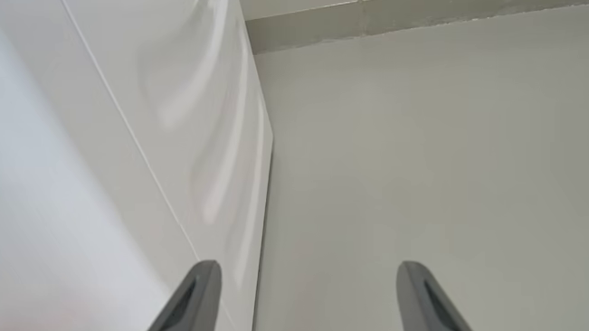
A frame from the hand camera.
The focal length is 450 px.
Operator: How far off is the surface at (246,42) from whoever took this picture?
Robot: Around 667 millimetres.
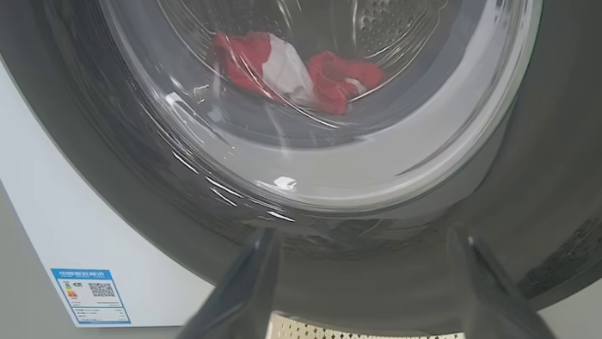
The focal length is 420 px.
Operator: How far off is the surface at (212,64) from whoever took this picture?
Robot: Around 481 millimetres.
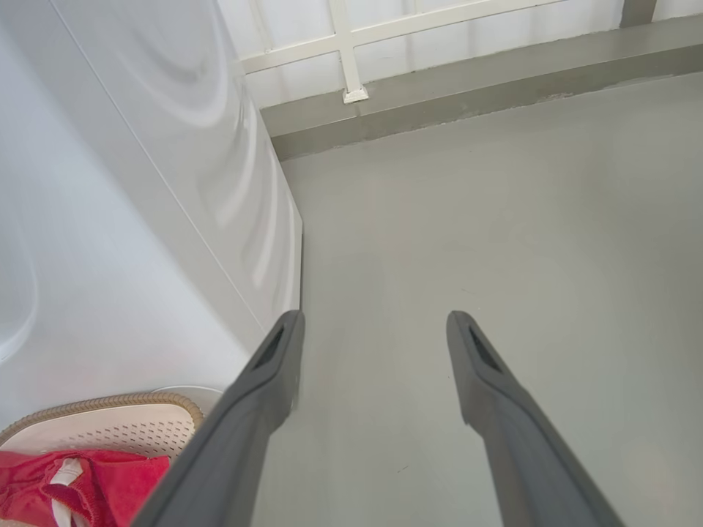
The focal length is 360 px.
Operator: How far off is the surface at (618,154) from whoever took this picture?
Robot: Around 799 millimetres.
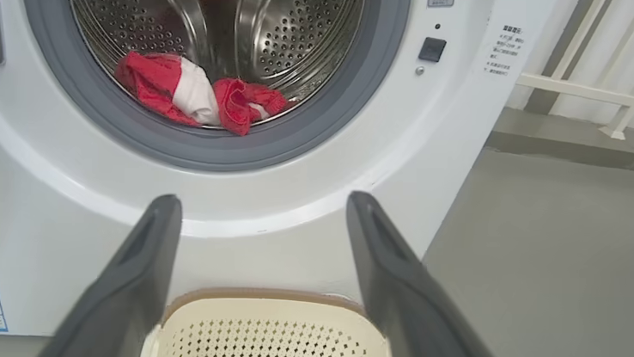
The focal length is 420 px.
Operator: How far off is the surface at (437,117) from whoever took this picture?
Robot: Around 463 millimetres.
